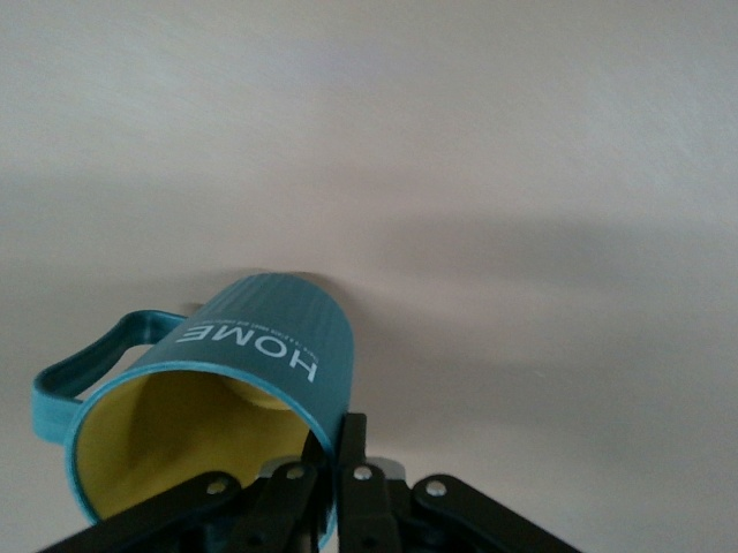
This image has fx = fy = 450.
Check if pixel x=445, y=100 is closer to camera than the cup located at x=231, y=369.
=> No.
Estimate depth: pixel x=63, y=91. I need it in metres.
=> Approximately 0.205 m.
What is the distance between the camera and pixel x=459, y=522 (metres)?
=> Approximately 0.097 m.
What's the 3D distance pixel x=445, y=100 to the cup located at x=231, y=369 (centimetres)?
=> Approximately 15.3 cm.
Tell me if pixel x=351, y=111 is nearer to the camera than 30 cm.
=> Yes.
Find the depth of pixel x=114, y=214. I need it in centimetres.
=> Approximately 22.1 cm.
